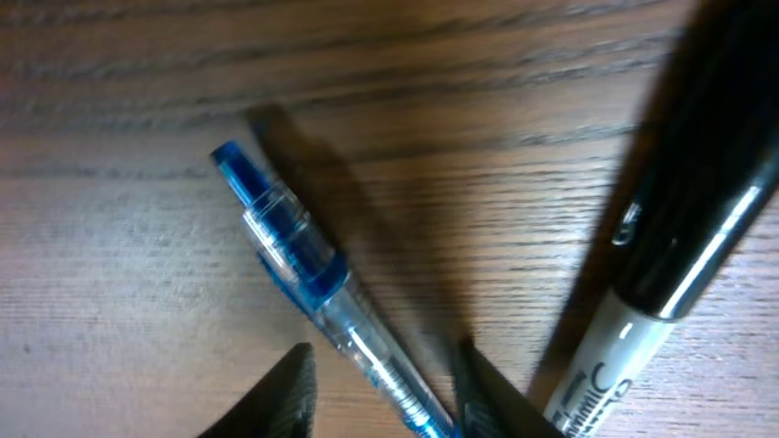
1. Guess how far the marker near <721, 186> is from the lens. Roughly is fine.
0.06 m
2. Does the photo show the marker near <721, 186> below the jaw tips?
no
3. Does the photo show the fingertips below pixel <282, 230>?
yes
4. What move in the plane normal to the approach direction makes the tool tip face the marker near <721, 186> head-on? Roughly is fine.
0.05 m to the right; 0.05 m up
